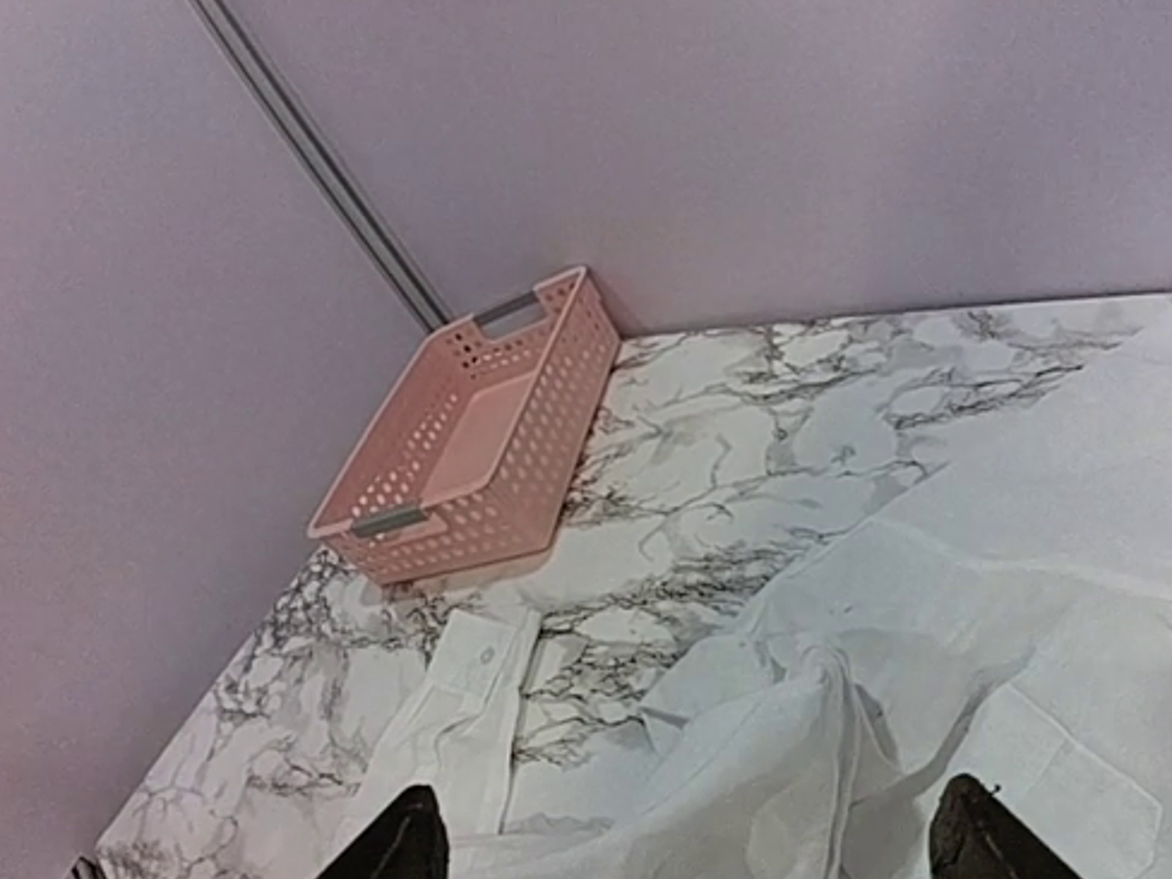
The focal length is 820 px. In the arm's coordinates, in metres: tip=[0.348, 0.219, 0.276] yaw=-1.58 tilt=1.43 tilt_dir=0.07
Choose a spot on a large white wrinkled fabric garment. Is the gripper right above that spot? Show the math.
Large white wrinkled fabric garment: pixel (1002, 630)
Where the gripper would land: below the picture
Offset right in the picture ~ 0.041 m
Offset up in the picture ~ 0.183 m
Picture right, in the arm's axes = (cos(yaw), sin(yaw)) = (cos(-1.58), sin(-1.58)) = (-0.009, -1.000)
Picture up, in the arm's axes = (-sin(yaw), cos(yaw)) = (1.000, -0.009)
Move = offset right * picture right + offset up * picture up = 0.041 * (-0.009, -1.000) + 0.183 * (1.000, -0.009) = (0.183, -0.043) m
New position = tip + move = (0.348, 0.219) + (0.183, -0.043) = (0.531, 0.176) m
Distance to move = sqrt(0.183**2 + (-0.043)**2) = 0.188 m
Lined up (within 0.02 m)? 0.188 >= 0.02, so no
